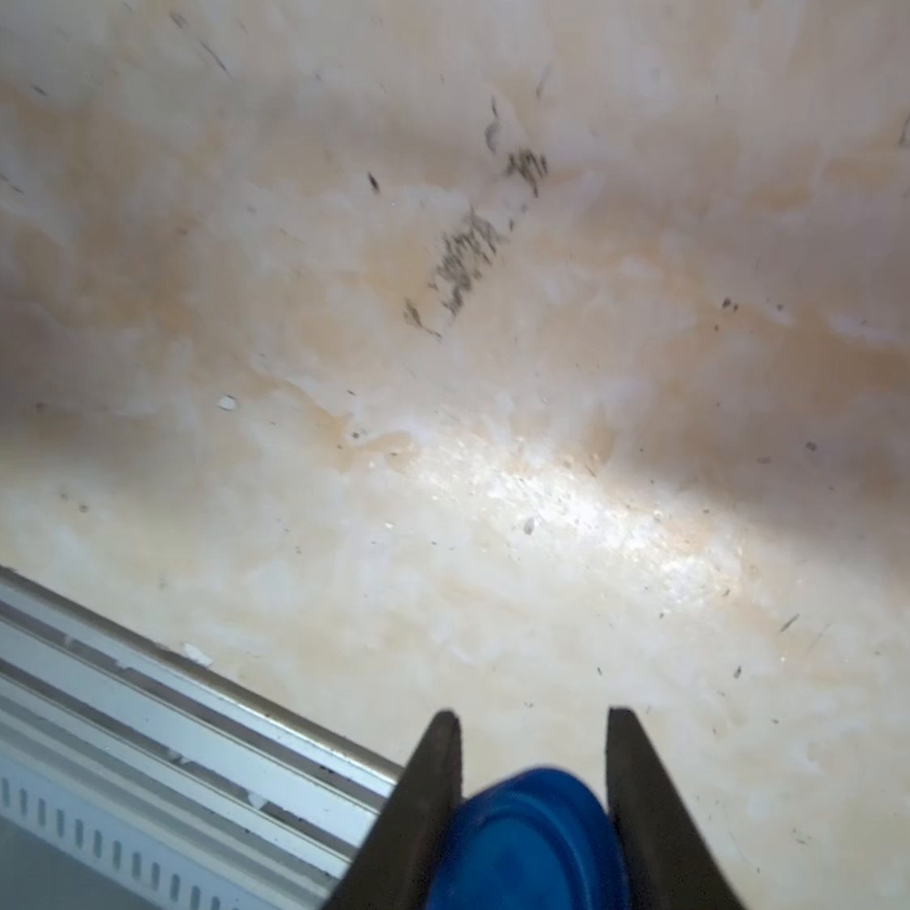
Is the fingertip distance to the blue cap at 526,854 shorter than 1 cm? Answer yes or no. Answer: No
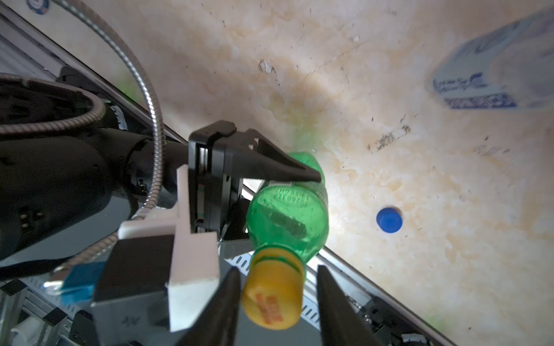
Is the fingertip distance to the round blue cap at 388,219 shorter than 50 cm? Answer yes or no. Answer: Yes
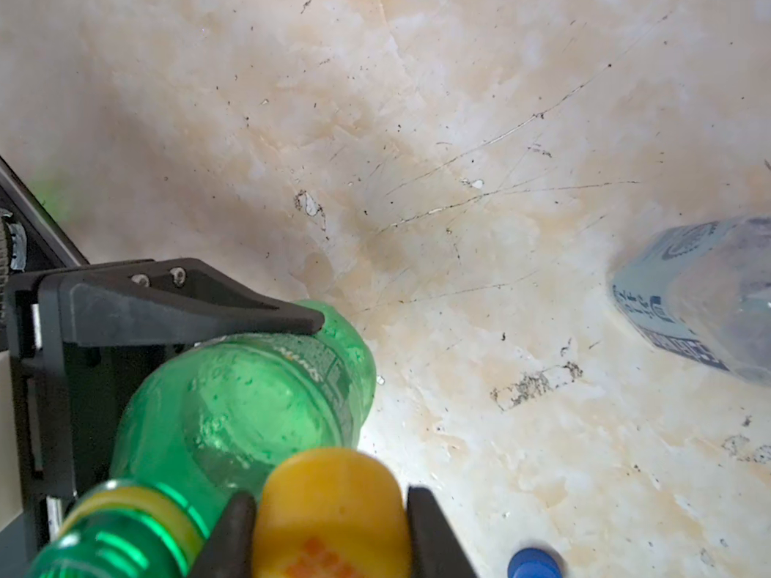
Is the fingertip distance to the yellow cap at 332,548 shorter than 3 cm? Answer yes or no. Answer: Yes
